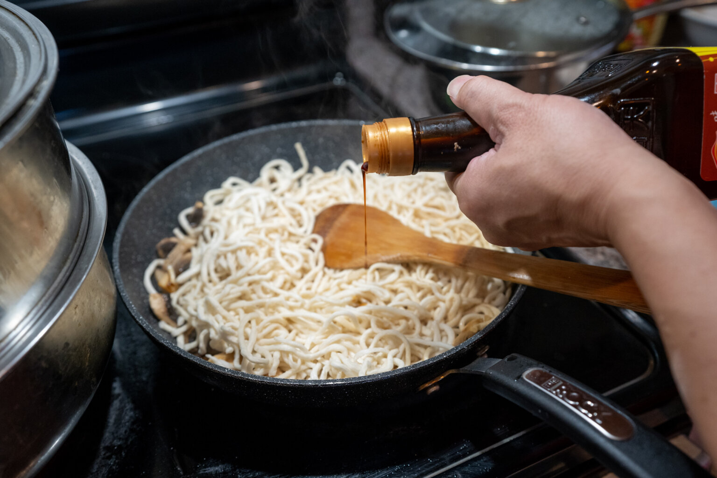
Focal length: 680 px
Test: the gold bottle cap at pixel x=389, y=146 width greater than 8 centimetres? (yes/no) No
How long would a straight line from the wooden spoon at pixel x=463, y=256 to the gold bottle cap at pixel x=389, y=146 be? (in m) 0.134 metres
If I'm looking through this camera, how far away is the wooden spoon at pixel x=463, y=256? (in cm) 47.6 centimetres
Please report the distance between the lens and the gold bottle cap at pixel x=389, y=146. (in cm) 37.2 centimetres
